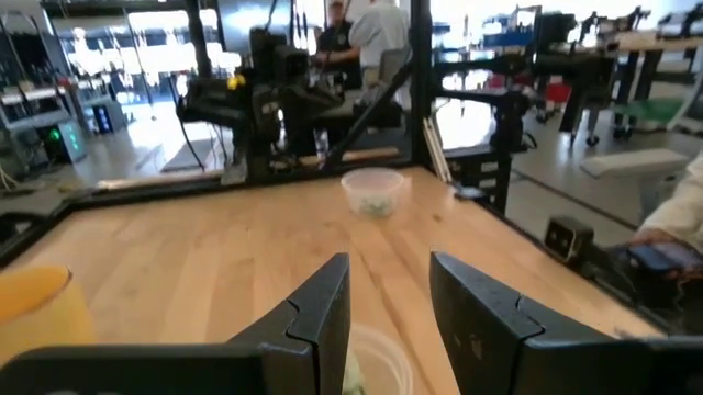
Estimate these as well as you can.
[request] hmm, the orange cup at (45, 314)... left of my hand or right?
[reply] left
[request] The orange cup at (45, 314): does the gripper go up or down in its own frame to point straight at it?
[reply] down
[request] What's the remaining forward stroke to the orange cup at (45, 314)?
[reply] 116 millimeters
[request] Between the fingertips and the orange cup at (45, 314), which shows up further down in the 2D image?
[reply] the orange cup at (45, 314)
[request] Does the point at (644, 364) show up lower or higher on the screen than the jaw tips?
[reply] lower
